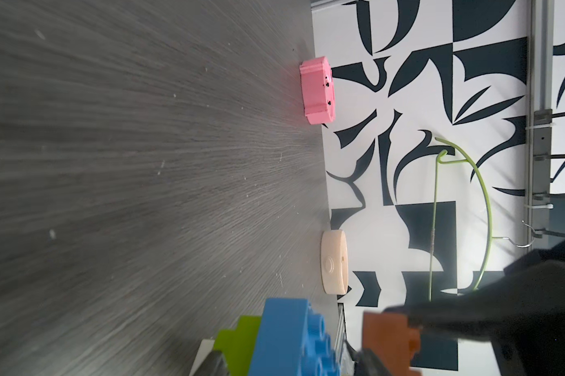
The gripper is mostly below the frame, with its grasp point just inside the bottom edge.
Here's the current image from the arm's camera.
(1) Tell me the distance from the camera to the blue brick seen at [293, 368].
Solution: 9.1 cm.
